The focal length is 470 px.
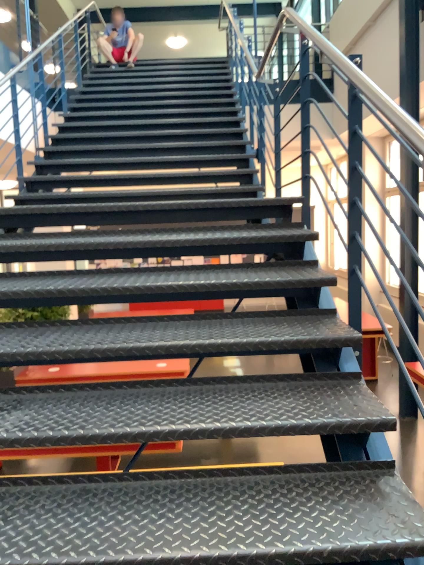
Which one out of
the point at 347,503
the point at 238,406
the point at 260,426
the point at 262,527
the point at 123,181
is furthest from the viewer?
the point at 123,181

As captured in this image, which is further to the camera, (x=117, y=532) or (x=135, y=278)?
(x=135, y=278)

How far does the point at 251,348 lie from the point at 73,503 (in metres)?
0.75

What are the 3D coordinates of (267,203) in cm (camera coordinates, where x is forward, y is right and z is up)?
(268, 32, 41)

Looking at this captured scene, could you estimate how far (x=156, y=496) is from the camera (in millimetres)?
1293

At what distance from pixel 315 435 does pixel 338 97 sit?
1.45 meters

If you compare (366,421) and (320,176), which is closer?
(366,421)

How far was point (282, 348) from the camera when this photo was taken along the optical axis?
1.71m

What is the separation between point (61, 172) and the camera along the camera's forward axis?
14.4ft

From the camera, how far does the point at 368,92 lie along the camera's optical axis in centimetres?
128

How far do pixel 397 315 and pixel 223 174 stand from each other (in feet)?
9.92

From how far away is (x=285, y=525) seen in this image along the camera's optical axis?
117 centimetres

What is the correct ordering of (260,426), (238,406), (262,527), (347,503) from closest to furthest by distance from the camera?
(262,527), (347,503), (260,426), (238,406)

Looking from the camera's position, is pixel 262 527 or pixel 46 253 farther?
pixel 46 253

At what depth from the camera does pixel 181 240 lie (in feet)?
7.85

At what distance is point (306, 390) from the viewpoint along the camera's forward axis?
61.9 inches

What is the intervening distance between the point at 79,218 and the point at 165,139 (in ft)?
8.72

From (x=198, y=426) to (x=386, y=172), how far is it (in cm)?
100

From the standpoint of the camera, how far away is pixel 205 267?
2.22 m

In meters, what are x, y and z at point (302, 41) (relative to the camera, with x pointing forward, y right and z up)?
(2.61, 0.50, 1.29)

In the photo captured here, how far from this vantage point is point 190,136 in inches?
193

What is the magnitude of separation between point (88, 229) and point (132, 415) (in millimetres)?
1242

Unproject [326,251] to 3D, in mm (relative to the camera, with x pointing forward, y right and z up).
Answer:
(2326, 567, 121)
